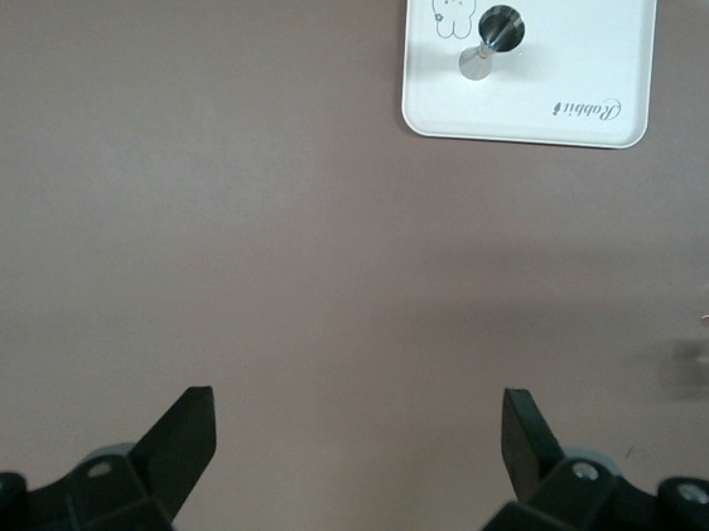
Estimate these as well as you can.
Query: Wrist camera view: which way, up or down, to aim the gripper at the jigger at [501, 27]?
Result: up
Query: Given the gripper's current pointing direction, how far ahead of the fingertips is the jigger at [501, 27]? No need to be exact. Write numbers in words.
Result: thirty-four centimetres
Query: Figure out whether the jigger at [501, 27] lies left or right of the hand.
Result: right
